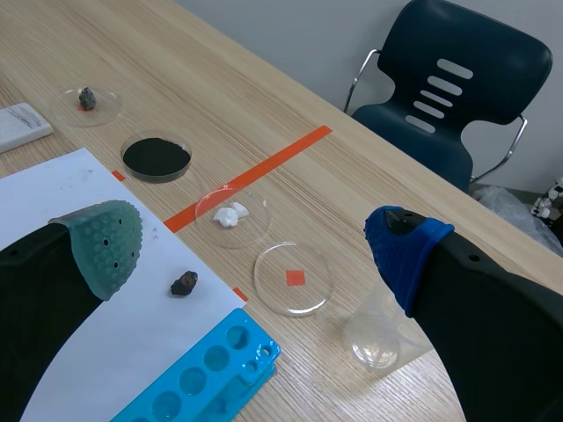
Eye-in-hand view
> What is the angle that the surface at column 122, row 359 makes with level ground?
1 deg
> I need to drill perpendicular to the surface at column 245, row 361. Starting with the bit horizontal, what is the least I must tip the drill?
87 deg
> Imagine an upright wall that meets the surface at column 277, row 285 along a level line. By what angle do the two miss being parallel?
90 deg
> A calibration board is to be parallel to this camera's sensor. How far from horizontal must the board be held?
40 deg
